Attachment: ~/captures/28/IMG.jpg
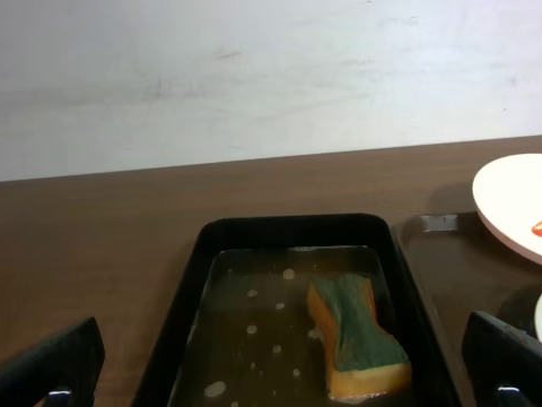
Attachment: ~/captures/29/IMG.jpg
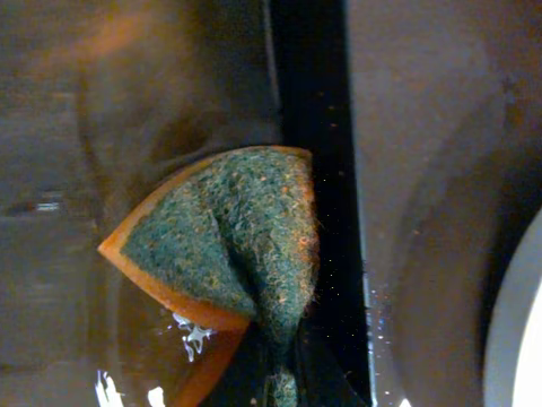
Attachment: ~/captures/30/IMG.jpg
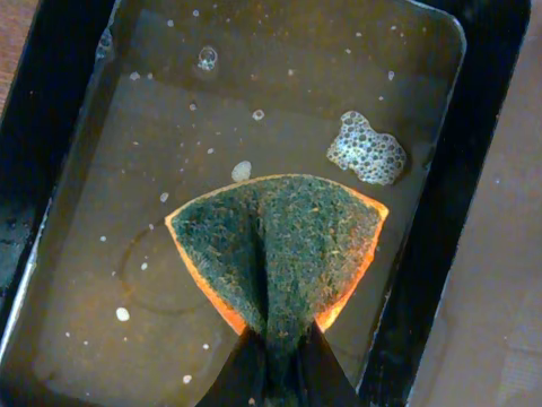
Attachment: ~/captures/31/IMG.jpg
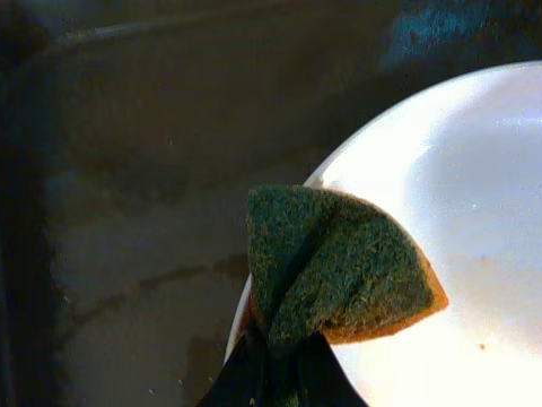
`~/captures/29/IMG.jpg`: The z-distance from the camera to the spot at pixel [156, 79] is one hundred six millimetres.
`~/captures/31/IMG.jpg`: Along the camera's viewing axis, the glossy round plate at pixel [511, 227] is one hundred seventeen millimetres out.
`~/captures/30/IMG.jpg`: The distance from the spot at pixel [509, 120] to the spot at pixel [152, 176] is one hundred eighty-six millimetres.
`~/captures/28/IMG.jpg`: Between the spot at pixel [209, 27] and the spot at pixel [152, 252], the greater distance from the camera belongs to the spot at pixel [209, 27].
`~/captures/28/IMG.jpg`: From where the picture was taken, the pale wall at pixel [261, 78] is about five hundred seventy-one millimetres away.
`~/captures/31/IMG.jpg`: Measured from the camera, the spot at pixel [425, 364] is one hundred eleven millimetres away.
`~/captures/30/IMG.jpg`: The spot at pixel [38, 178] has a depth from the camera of one hundred seventy-three millimetres.
